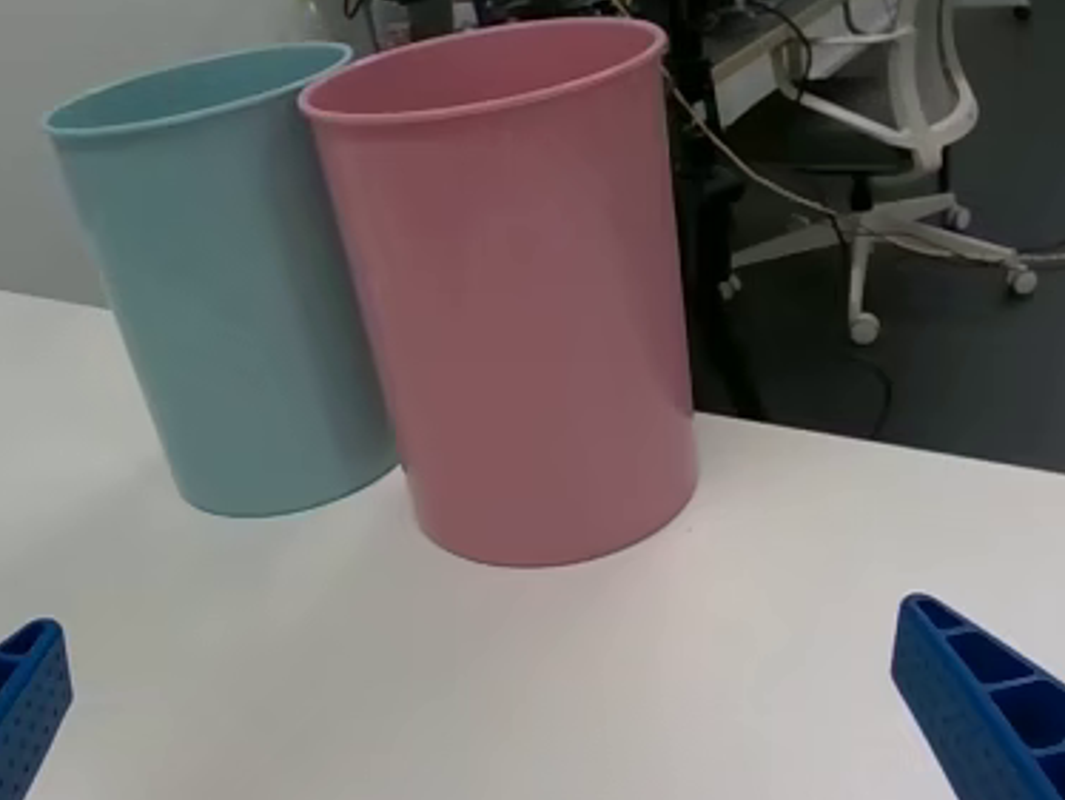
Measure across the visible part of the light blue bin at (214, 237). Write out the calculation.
True span ≈ 26.3 cm
Edge pixels: (194, 63), (269, 512)
Apparent span = √((269 - 194)² + (512 - 63)²) = 455 px
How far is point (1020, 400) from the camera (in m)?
2.063
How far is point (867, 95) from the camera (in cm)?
251.8
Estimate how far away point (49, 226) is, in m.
1.753
